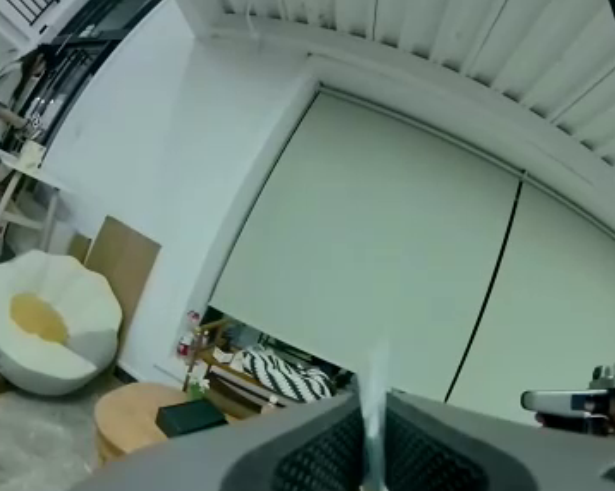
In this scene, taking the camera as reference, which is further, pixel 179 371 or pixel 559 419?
pixel 179 371

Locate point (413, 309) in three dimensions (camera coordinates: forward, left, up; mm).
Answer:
(1561, -682, -424)

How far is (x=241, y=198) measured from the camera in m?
1.743

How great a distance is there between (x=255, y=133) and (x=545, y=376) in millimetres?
2778

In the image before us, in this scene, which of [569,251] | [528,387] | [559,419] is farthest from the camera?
[569,251]

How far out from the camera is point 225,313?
5.820 ft

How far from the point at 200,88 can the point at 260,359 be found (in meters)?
2.030

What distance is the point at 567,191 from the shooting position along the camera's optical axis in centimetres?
142.6

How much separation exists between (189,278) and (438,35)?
7.329ft

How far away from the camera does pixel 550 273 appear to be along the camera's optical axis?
1409 mm

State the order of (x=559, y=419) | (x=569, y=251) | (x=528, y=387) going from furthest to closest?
(x=569, y=251) > (x=528, y=387) > (x=559, y=419)

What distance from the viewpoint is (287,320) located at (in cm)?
169.2

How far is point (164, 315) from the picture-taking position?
1.624 m

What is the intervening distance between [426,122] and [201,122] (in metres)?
1.677

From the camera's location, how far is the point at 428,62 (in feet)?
5.093

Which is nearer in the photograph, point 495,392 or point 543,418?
point 543,418

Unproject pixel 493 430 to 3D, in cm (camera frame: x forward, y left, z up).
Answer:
(5.1, -5.1, -5.4)

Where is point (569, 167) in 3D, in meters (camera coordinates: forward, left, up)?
(1.257, -1.843, 0.643)

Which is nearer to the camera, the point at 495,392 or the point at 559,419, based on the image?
the point at 559,419

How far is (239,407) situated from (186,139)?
70.63 inches

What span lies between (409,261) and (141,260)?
1.815 m

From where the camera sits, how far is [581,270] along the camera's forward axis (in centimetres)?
135.4

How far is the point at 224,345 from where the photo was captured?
1.259 meters
